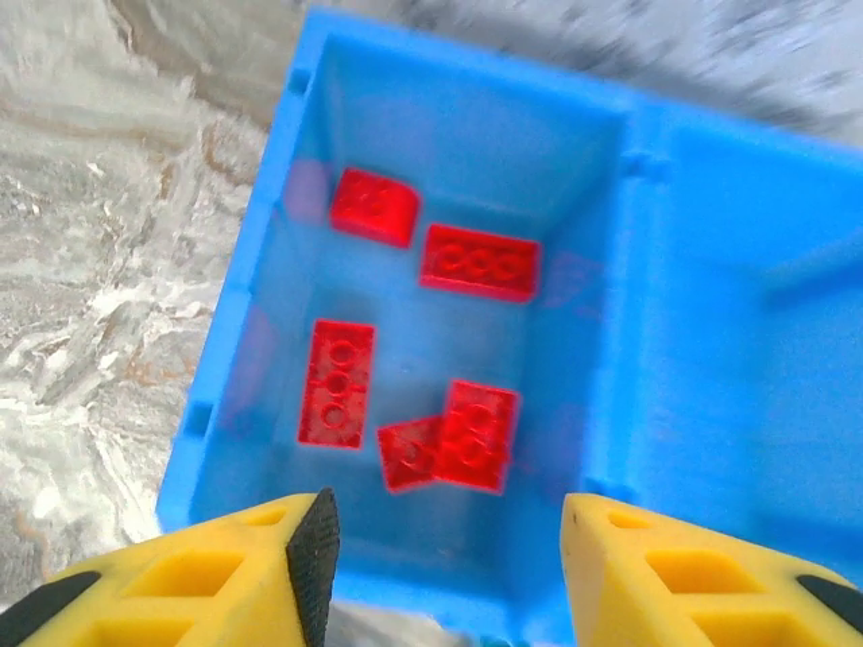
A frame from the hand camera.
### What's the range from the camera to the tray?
0.276 m.

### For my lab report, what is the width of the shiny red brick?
0.035 m.

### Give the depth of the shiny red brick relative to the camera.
0.296 m.

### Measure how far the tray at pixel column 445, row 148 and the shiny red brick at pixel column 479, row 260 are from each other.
0.063 m.

